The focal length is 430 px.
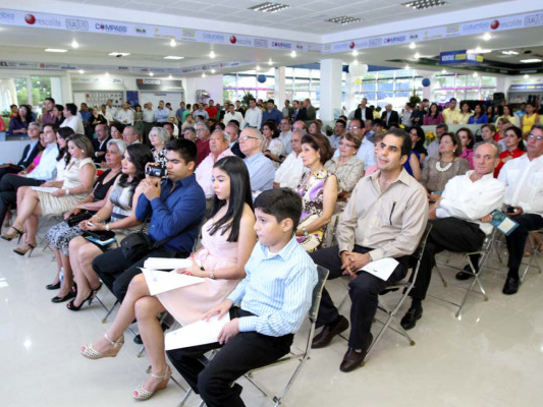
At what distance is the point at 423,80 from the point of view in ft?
64.7

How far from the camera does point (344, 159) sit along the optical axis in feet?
14.1

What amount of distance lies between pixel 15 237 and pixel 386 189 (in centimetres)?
419

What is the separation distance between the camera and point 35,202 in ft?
14.3

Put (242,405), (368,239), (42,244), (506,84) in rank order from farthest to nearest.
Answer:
(506,84), (42,244), (368,239), (242,405)

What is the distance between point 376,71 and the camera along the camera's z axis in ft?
77.7

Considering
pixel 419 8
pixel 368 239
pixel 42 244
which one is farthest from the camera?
pixel 419 8

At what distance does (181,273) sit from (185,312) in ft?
0.90

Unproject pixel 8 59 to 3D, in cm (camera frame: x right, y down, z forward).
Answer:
(-919, -504, 1516)

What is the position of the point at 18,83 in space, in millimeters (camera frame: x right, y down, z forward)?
(-9490, -4495, 16280)

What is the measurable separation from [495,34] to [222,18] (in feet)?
18.8

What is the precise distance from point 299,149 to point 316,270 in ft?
10.7

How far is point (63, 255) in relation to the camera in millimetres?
3490

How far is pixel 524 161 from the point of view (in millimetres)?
4114

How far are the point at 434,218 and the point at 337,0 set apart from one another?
5.42 m

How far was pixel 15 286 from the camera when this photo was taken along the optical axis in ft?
12.5

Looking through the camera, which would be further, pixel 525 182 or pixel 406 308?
pixel 525 182

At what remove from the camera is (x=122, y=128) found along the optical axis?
6.71m

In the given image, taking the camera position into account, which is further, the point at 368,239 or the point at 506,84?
the point at 506,84

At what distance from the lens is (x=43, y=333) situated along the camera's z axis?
302 centimetres

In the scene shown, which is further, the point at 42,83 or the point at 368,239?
the point at 42,83

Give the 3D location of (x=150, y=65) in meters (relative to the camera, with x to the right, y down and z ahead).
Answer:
(-5.03, -5.73, 18.01)

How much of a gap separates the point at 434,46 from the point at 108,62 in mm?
12121
